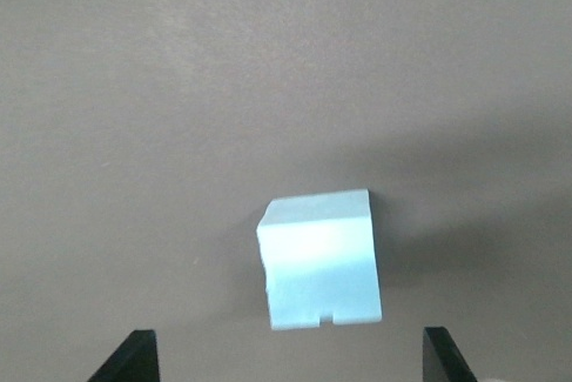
**Question:** Tell me the width of the blue block in the real world.
**Answer:** around 2.2 in

